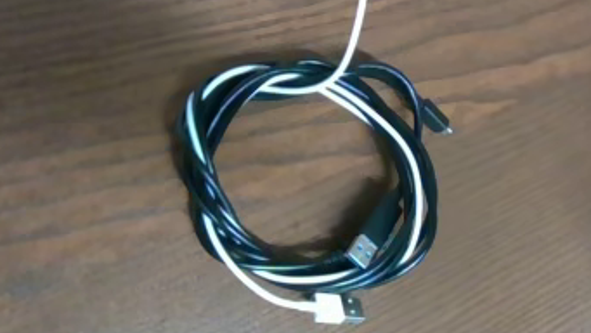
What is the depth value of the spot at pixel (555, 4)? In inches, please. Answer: 14in
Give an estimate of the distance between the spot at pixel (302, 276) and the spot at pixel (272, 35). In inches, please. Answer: 5in
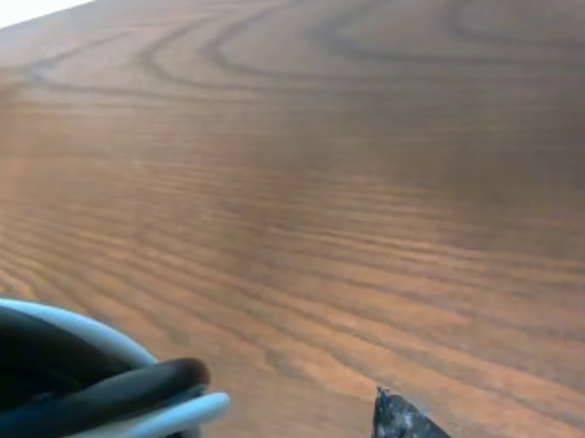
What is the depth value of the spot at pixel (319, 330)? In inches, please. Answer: 13in
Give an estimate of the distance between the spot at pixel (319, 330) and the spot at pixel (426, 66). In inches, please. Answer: 7in
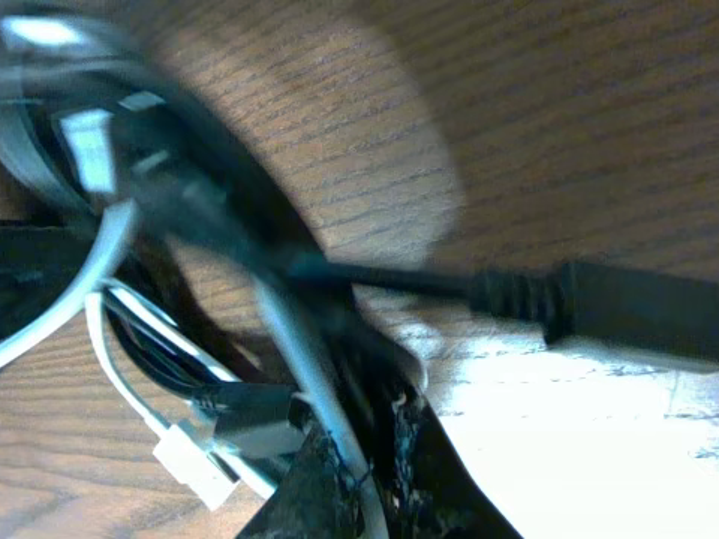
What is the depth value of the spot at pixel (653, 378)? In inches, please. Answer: 4in
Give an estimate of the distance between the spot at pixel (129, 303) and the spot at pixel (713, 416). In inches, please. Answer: 6in
